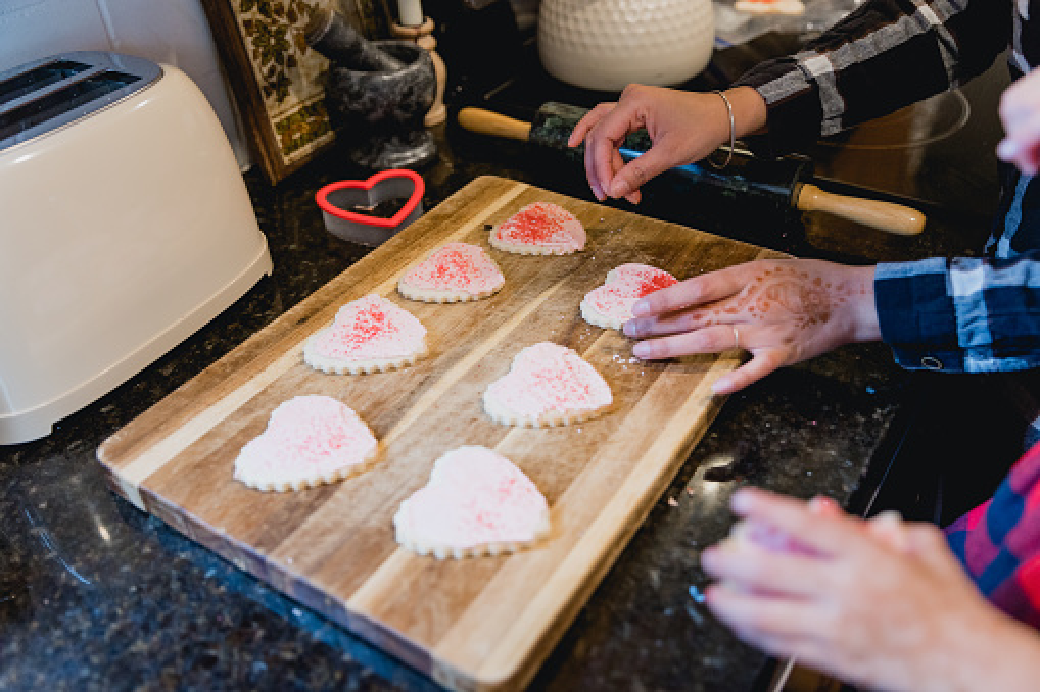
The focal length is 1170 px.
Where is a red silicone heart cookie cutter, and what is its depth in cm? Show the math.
Location: (370, 196)
Endpoints: (323, 215), (426, 188)
Apparent size = √((426 − 323)² + (215 − 188)²) = 106 px
True size ≈ 8.9 cm
Depth = focal length × true size / apparent size = 1170 × 8.9 / 106 = 98.2 cm
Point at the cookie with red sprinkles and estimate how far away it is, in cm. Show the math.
Location: (366, 339)
Endpoints: (303, 352), (426, 329)
Apparent size = √((426 − 303)² + (352 − 329)²) = 125 px
True size ≈ 8.6 cm
Depth = focal length × true size / apparent size = 1170 × 8.6 / 125 = 80.5 cm
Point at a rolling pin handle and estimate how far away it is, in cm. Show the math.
Location: (861, 211)
Endpoints: (795, 194), (922, 225)
Apparent size = √((922 − 795)² + (225 − 194)²) = 131 px
True size ≈ 9.8 cm
Depth = focal length × true size / apparent size = 1170 × 9.8 / 131 = 87.5 cm
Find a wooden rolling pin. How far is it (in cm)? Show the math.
Location: (724, 180)
Endpoints: (462, 111), (924, 221)
Apparent size = √((924 − 462)² + (221 − 111)²) = 475 px
True size ≈ 37.1 cm
Depth = focal length × true size / apparent size = 1170 × 37.1 / 475 = 91.4 cm
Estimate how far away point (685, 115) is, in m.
0.896
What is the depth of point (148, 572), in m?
0.720
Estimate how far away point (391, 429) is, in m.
0.765
